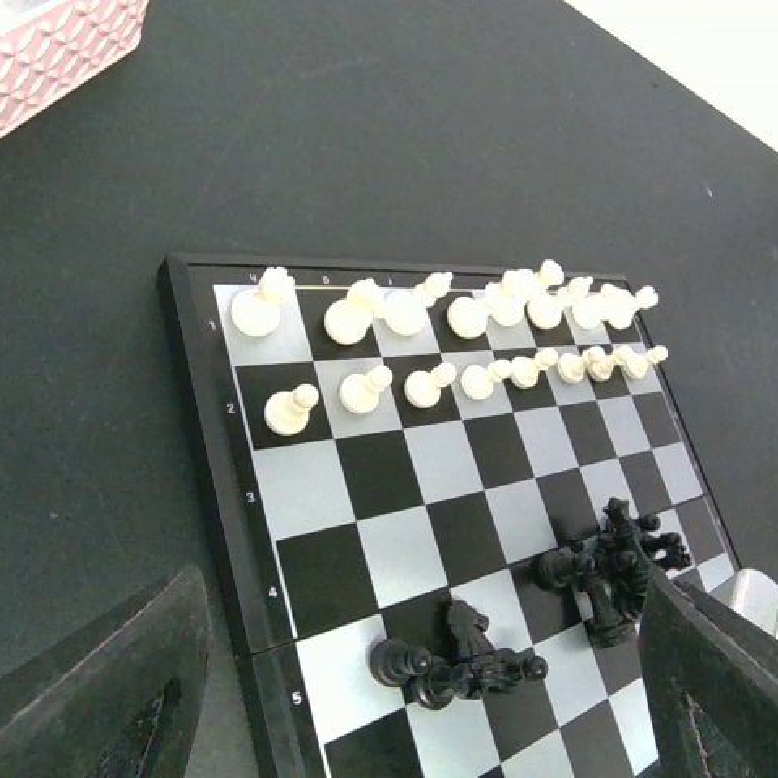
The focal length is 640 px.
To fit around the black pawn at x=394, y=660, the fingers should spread 1.4cm.
